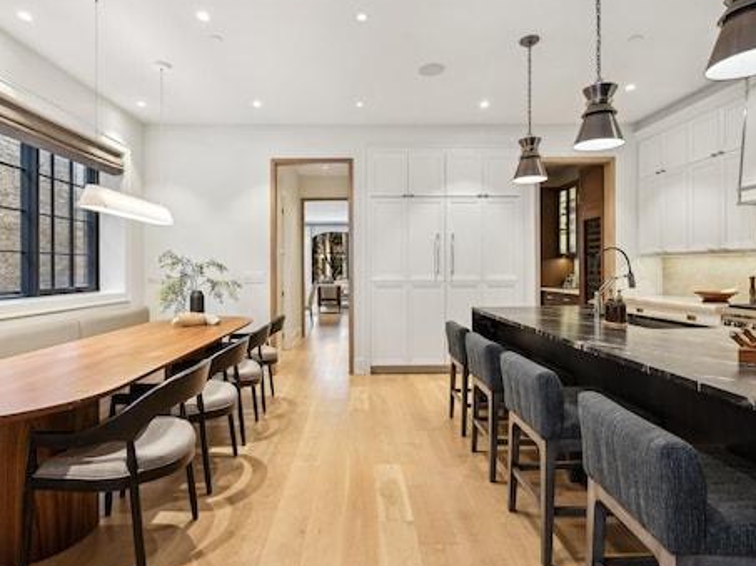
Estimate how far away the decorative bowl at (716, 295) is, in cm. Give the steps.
Opposite edges: (694, 294), (738, 292)
Real size ≈ 37.6 cm
Size in the image = √((738 − 694)² + (294 − 292)²) = 44 px
Focal length ≈ 450 px
Depth = focal length × real size ÷ size in the image = 450 × 37.6 ÷ 44 = 384.5 cm
